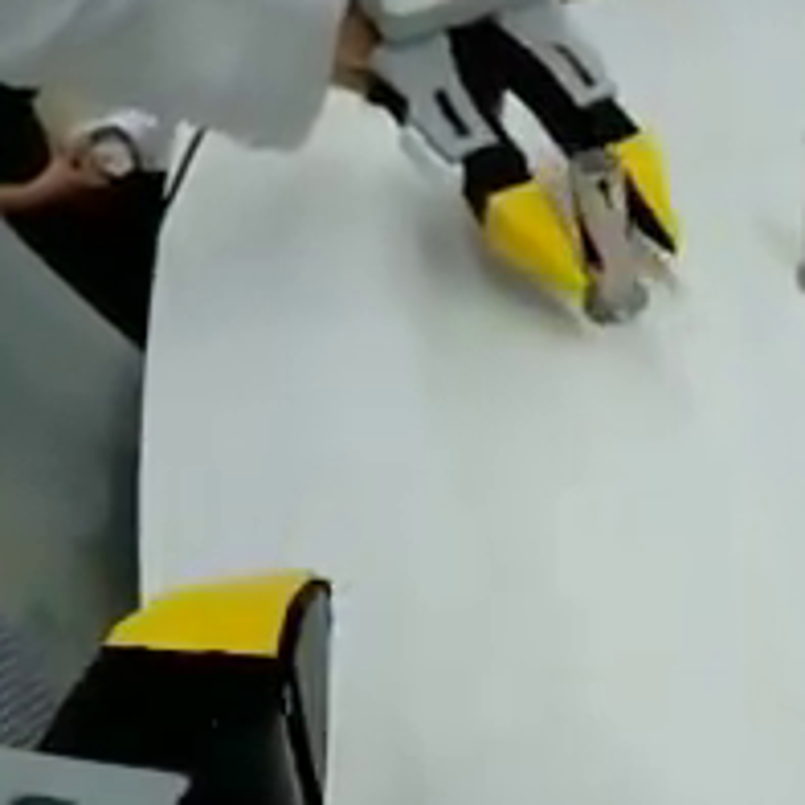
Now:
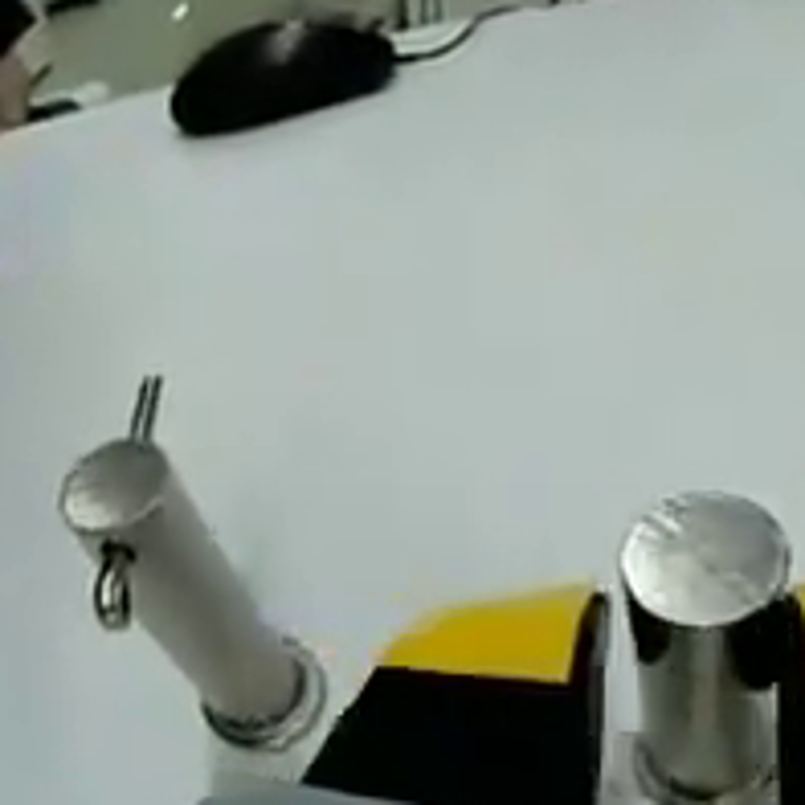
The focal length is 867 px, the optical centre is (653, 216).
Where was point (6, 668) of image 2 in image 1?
[442, 343]
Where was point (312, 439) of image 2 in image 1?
hidden
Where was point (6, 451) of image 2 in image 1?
[366, 263]
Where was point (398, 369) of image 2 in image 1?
hidden
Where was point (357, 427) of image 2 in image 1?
hidden
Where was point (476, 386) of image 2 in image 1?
hidden
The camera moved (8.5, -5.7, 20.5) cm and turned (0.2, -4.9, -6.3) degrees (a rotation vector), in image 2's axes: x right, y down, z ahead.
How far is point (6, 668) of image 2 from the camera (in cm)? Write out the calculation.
Same point in image 1: (442, 343)
Lens distortion: too large to triangulate
Estimated depth ≈ 13.2 cm
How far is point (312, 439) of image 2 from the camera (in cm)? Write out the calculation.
Same point in image 1: hidden, so can't triangulate
Estimated depth ≈ 19.9 cm
